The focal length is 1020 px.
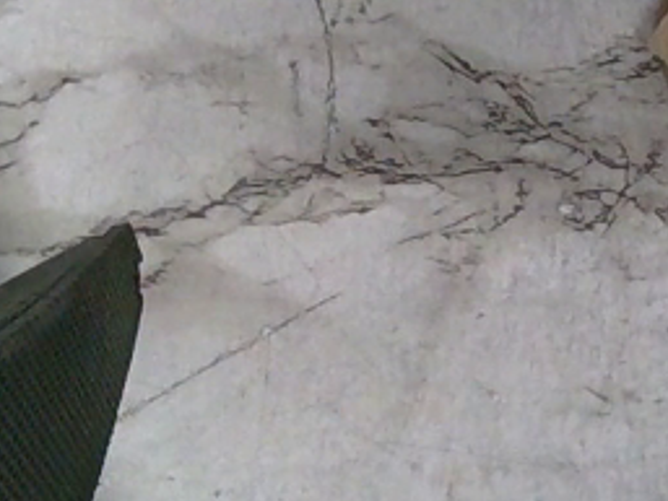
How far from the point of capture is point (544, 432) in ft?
0.952

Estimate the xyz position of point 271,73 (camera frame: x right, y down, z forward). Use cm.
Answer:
(-1.8, -5.4, 30.9)

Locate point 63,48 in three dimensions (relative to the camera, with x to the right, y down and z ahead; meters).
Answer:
(-0.081, -0.061, 0.313)

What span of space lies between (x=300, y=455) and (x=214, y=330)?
0.042 metres

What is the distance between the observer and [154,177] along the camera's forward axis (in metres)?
0.306

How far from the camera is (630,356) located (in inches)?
11.49

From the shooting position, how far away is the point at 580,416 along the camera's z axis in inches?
11.42

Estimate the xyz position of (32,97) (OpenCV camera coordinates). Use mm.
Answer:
(-89, -46, 311)

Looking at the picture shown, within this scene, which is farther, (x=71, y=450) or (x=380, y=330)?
(x=380, y=330)

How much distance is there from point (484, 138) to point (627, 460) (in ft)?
0.332

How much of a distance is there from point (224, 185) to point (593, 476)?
5.28 inches

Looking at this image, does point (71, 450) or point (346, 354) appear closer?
point (71, 450)

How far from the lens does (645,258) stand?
0.296 meters

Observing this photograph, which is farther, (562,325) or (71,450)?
(562,325)

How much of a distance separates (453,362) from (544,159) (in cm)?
6.6

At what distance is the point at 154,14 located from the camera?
0.313 metres

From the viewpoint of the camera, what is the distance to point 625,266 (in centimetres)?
29.6

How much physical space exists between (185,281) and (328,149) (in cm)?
5.6

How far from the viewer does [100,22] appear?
0.314 metres

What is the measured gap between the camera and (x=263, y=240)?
11.88 inches
